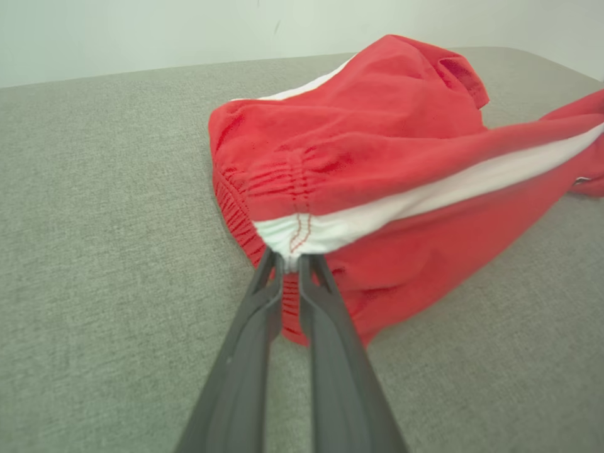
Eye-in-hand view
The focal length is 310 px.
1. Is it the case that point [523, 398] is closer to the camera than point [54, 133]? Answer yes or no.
yes
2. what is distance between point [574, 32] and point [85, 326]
127.0 cm
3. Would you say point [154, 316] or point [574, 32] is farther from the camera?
point [574, 32]
